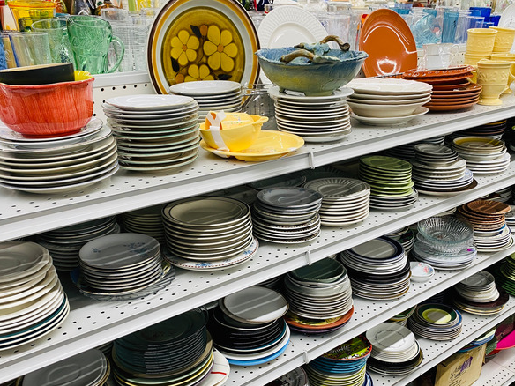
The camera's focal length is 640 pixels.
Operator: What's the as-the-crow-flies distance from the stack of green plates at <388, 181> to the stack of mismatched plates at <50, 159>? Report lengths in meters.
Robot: Approx. 1.05 m.
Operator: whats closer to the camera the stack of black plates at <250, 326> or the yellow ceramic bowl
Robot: The yellow ceramic bowl.
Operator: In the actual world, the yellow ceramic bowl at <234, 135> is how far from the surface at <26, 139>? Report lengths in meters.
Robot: Approx. 0.45 m.
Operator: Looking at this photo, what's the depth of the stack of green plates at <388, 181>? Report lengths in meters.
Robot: Approx. 1.96 m.
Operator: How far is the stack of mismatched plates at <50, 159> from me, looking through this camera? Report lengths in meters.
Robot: Approx. 1.23 m.
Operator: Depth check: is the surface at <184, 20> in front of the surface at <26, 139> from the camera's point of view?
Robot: No.
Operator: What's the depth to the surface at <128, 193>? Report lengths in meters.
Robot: Approx. 1.32 m.
